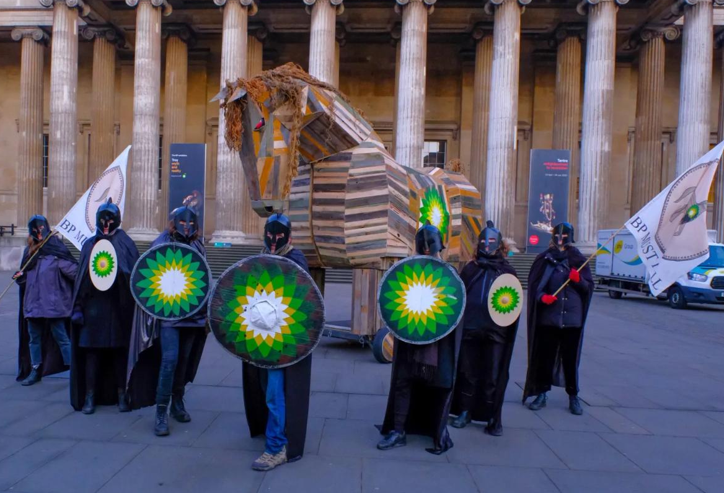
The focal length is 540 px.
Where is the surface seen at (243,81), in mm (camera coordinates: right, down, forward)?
(-1072, -1501, 4942)

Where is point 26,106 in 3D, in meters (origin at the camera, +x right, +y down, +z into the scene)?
(-14.21, -5.95, 23.13)

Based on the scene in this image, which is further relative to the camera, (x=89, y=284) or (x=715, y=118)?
(x=715, y=118)

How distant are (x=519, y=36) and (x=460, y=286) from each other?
59.5 feet

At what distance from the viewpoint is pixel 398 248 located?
665 cm

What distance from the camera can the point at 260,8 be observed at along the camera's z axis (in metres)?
23.1

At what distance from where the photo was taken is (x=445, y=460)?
404cm

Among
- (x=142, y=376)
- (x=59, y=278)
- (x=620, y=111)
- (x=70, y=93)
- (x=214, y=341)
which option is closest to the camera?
(x=142, y=376)

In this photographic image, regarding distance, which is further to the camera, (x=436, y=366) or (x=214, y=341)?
(x=214, y=341)

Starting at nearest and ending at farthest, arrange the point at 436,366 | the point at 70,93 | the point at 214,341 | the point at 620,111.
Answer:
1. the point at 436,366
2. the point at 214,341
3. the point at 70,93
4. the point at 620,111

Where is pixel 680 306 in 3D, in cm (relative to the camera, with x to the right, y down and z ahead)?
(924, 175, 1569)

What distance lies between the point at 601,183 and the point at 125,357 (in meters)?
18.3

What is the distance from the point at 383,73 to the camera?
2584cm

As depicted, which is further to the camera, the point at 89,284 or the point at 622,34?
the point at 622,34

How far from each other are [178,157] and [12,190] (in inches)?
501

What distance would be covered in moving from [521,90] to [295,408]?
24.4 metres

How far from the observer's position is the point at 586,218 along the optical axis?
19.7 metres

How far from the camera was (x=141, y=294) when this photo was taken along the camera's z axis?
4.32m

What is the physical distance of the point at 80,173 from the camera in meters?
26.5

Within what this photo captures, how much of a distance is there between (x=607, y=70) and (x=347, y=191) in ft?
54.9

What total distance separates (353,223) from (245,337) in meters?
2.95

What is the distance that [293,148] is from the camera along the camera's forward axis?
4.73 metres

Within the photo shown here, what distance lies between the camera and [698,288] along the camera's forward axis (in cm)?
1533
